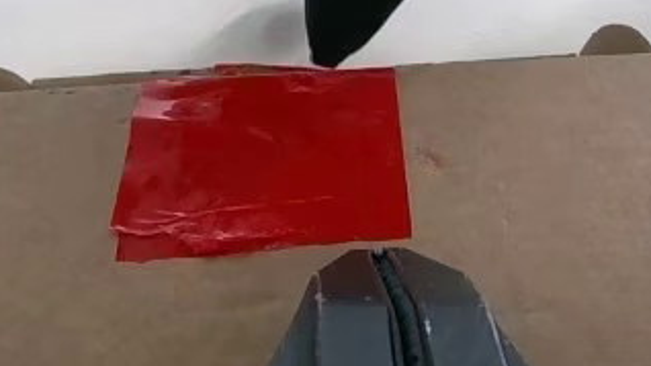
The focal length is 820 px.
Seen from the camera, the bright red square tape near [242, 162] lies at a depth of 12.6 cm.
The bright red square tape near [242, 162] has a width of 4.3 cm.
